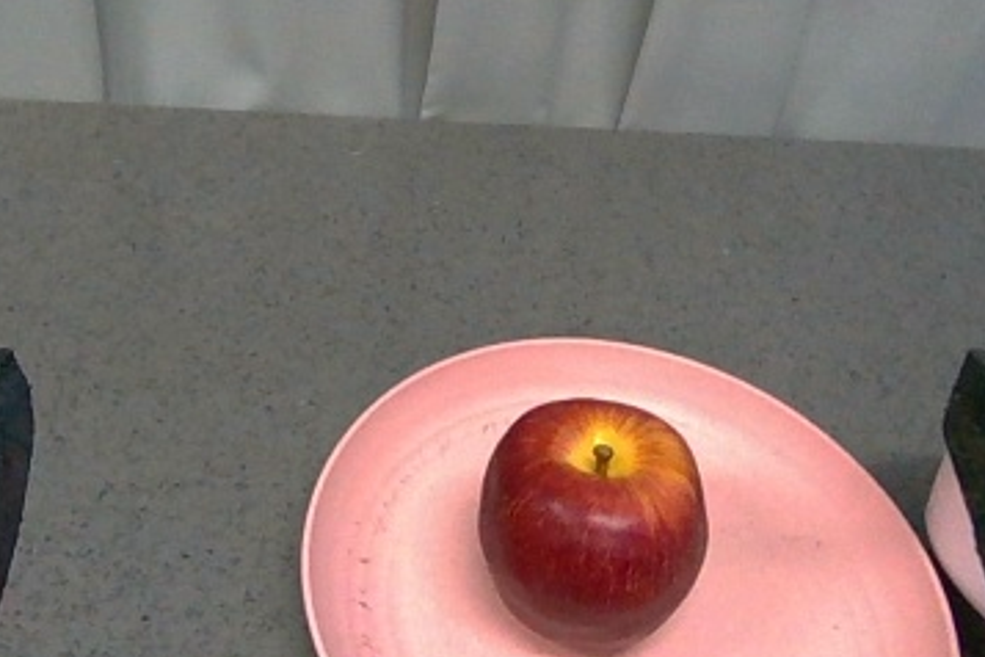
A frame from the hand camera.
- true width of the apple at pixel column 589, row 514: 2.9 inches
- the apple at pixel column 589, row 514 z-depth: 13.8 inches
